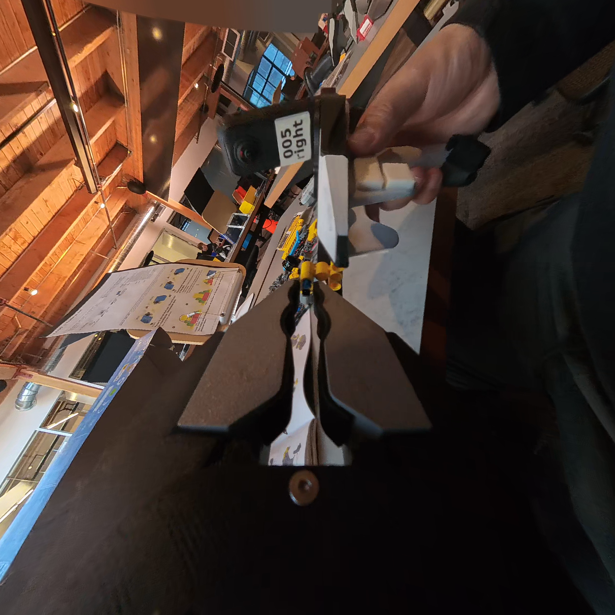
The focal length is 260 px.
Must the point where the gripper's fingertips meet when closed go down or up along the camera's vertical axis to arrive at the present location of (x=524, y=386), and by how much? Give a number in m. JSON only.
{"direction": "down", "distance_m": 0.093}

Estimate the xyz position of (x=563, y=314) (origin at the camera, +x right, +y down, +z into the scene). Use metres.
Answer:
(0.206, 0.006, 0.207)

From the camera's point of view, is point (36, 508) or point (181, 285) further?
point (181, 285)

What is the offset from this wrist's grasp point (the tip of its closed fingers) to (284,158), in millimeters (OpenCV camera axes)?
(-20, -121, 82)

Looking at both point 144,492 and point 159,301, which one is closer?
point 144,492

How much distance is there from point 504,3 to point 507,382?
0.303 metres

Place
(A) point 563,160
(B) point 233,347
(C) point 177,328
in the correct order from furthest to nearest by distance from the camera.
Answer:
(A) point 563,160, (C) point 177,328, (B) point 233,347

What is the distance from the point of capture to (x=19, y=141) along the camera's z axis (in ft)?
10.767

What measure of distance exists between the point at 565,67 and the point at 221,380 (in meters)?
0.295

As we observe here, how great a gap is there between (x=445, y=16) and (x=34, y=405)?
7.090 m

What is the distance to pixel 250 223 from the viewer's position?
2203 mm

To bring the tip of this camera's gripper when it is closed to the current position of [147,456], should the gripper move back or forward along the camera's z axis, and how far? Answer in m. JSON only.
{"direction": "back", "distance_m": 0.094}

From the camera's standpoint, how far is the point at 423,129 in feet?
0.633

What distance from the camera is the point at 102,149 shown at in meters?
4.940

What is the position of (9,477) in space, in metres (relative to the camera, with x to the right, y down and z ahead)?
(-5.005, 2.856, 4.328)

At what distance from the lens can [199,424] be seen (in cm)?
6.5

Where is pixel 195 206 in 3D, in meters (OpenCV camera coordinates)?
(-0.868, -0.784, 2.000)

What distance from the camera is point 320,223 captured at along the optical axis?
0.143 m

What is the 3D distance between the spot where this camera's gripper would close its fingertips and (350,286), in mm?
185

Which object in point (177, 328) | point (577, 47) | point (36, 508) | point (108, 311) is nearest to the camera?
point (577, 47)

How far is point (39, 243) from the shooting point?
436.2 cm

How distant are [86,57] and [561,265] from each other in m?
5.869

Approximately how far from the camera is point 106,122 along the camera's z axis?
4215 mm

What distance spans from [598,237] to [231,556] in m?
0.221

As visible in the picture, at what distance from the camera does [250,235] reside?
2.372 meters

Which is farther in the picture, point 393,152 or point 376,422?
point 393,152

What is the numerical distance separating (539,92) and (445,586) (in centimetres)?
29.1
